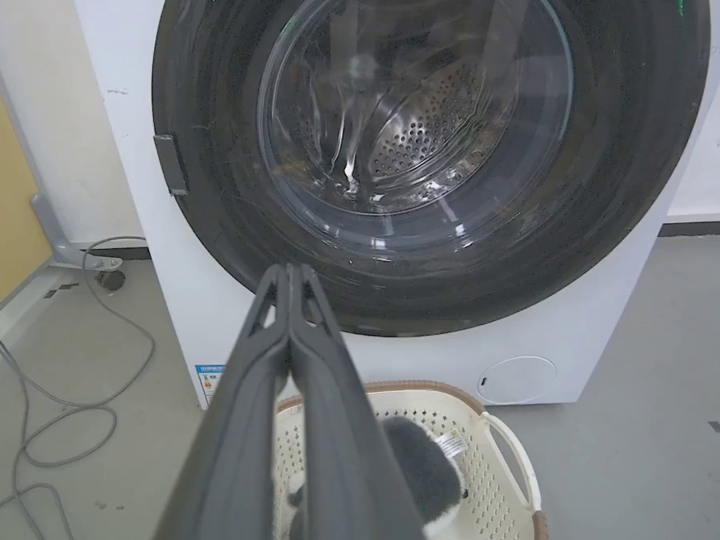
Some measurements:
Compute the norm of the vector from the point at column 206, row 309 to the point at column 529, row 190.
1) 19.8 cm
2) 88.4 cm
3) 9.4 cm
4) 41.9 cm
4) 41.9 cm
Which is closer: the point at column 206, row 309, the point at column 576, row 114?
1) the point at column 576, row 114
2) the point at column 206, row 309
1) the point at column 576, row 114
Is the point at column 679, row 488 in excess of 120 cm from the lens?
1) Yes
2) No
2) No
